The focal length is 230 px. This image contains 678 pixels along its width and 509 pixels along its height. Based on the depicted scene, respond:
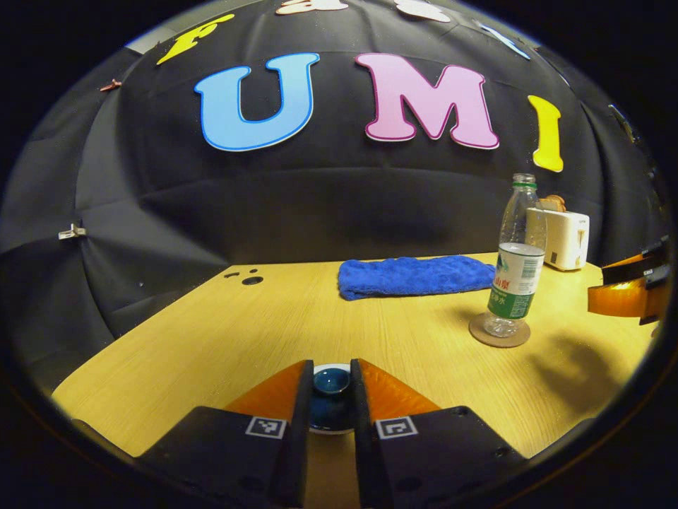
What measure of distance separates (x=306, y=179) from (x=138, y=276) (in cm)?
60.5

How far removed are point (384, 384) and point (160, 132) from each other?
2.516 ft

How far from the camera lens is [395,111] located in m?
0.40

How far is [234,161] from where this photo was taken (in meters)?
0.46

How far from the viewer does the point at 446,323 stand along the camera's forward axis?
28.3 cm

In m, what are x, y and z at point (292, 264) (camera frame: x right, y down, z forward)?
(-0.127, 0.029, 0.609)

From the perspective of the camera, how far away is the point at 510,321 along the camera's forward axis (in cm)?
20.5

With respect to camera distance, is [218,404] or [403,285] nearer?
[218,404]

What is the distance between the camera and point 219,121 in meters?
0.40

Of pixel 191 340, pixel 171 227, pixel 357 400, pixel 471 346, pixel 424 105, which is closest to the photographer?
pixel 357 400

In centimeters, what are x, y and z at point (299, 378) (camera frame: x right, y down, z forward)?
(-2.1, 7.9, 10.8)

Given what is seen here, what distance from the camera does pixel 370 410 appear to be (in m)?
0.08

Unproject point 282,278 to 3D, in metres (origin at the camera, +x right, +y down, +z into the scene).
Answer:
(-0.132, 0.063, 0.516)

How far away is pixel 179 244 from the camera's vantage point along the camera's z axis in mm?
555

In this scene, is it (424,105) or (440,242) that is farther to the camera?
(440,242)

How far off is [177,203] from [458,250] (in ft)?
2.60

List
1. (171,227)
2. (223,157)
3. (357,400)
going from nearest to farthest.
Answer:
1. (357,400)
2. (223,157)
3. (171,227)

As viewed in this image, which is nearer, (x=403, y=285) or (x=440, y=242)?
(x=403, y=285)

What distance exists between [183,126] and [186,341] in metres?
0.58

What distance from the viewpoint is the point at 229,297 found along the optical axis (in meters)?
0.43

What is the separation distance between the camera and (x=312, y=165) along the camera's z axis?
1.547 ft

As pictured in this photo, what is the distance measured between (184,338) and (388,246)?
1.636ft

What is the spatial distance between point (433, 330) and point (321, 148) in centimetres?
45.6
